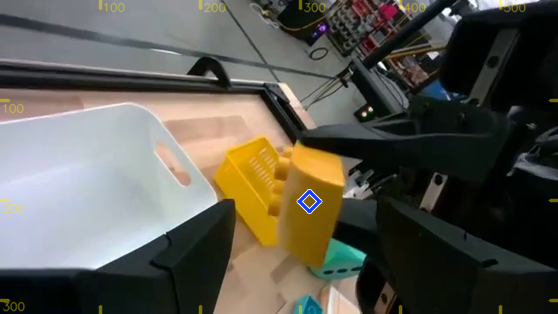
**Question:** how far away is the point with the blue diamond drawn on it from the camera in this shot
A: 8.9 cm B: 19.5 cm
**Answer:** A

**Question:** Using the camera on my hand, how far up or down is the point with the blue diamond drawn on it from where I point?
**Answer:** Up by 1.3 cm

